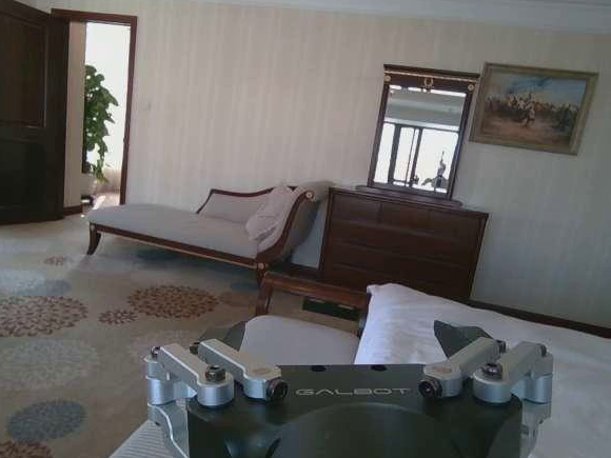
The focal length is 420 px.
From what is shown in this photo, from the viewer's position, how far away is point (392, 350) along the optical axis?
115.6cm

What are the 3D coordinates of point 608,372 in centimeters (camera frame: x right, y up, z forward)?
(88.2, -41.8, 116.7)

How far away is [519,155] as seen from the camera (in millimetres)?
3232

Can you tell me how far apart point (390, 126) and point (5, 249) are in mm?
3220

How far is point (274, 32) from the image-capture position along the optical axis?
11.779 ft

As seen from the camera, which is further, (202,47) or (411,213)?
(202,47)

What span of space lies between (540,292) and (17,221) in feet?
15.74

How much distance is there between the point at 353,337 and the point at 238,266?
2.23 meters

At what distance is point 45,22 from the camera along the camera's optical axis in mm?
3970

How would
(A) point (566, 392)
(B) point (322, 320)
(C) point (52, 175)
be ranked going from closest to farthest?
(A) point (566, 392) < (B) point (322, 320) < (C) point (52, 175)

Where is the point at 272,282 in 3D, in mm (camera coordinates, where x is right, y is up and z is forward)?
(-137, -226, 1746)

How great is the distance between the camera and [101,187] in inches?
213.31

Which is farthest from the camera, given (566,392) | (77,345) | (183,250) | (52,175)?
(52,175)

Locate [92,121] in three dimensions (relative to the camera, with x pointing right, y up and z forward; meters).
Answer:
(-2.620, 1.322, 5.176)

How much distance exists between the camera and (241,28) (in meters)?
3.66

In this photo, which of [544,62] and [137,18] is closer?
[544,62]

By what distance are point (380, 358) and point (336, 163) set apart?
267.3 centimetres

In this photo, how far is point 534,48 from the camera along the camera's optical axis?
3.11 meters

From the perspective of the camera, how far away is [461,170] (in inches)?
132.19

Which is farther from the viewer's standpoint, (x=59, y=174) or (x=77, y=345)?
(x=59, y=174)

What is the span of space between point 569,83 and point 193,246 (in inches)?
122.82

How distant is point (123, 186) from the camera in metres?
4.16

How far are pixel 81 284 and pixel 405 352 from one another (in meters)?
2.48
